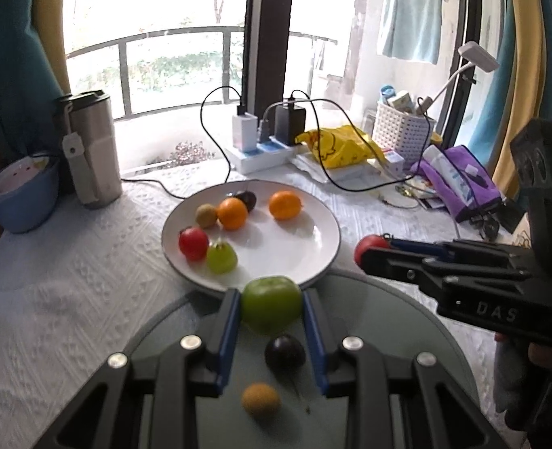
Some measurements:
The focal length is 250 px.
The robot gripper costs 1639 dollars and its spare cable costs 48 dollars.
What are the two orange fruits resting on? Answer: On a white plate.
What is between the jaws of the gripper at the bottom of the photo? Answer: A round green fruit is between the jaws.
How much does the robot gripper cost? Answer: The robot gripper costs 1639 dollars.
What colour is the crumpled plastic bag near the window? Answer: The crumpled plastic bag is yellow.
What's the camera depth reading for the point at column 300, row 439? Answer: 4.6 inches
